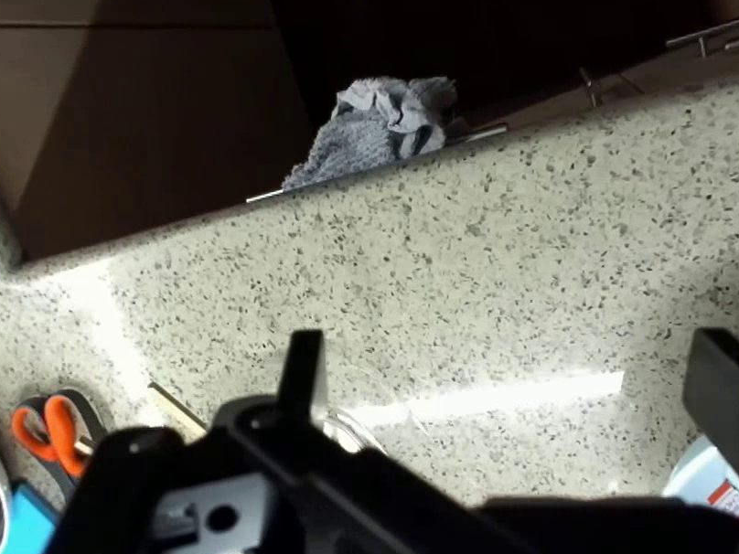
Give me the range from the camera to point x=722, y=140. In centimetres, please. 34.1
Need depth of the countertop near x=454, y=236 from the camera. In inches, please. 15.5
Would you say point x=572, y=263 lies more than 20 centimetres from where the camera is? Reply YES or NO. YES
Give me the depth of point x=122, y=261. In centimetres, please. 46.3
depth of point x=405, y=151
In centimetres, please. 45.7
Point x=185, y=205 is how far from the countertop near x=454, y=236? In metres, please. 0.467
